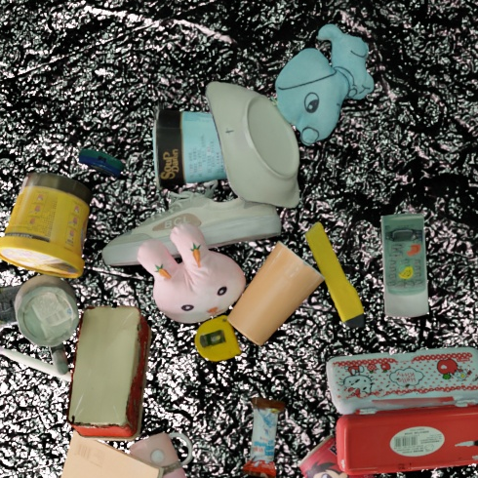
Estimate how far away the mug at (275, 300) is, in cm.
116.3
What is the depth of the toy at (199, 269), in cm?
114.6
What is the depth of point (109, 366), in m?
1.12
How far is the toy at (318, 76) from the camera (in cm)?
117.2
